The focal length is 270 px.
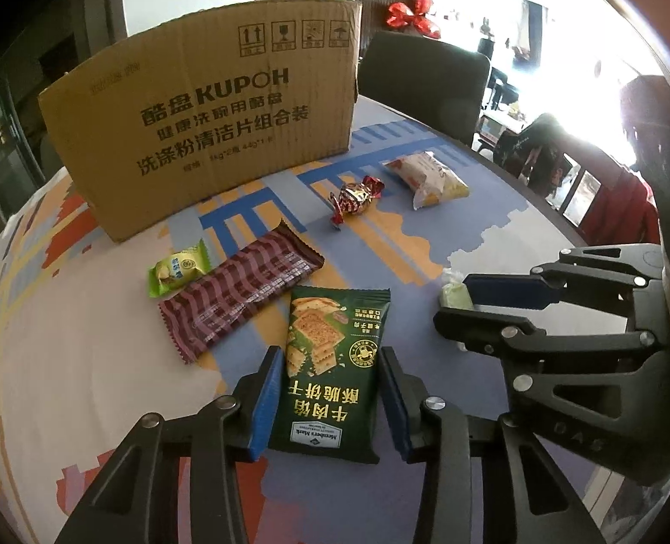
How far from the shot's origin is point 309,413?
0.317 feet

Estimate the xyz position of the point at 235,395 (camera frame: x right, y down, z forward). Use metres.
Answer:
(-0.035, 0.043, 0.080)

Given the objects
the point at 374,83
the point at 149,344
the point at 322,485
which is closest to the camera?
the point at 322,485

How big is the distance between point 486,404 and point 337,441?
3.15 inches

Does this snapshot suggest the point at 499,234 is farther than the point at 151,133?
Yes

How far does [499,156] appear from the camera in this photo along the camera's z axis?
0.463 meters

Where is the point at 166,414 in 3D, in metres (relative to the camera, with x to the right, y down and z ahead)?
(-0.086, 0.071, 0.100)

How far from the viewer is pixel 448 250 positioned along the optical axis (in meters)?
0.167

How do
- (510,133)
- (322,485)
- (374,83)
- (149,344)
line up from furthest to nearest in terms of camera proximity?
1. (374,83)
2. (510,133)
3. (149,344)
4. (322,485)

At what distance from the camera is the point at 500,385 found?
0.373 ft

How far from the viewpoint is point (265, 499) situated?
81mm

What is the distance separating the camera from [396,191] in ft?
0.661

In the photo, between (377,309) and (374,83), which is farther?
(374,83)

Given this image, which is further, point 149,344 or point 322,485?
point 149,344

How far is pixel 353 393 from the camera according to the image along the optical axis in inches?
4.00

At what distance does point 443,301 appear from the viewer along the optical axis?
0.135m

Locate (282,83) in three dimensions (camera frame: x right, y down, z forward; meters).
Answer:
(-0.036, -0.133, 0.149)

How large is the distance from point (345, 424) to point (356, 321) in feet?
0.159

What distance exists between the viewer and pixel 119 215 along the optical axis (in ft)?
0.487

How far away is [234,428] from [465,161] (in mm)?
301

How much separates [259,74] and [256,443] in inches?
7.79

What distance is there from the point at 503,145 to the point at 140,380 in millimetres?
663

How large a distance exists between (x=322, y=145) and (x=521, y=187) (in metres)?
0.215
